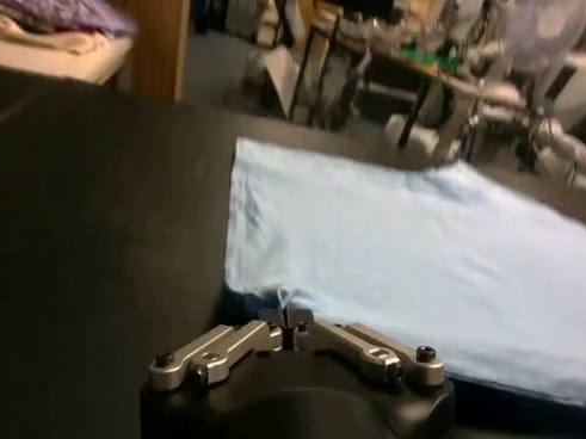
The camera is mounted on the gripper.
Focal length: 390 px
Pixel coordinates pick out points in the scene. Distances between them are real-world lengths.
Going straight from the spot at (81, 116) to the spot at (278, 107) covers 3.015 meters.
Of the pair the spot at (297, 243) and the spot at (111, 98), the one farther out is the spot at (111, 98).
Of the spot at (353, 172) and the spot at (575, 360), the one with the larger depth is the spot at (353, 172).
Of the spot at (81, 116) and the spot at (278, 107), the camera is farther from the spot at (278, 107).
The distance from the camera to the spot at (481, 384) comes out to 0.294 meters.
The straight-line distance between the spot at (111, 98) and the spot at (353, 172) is 0.385 meters.
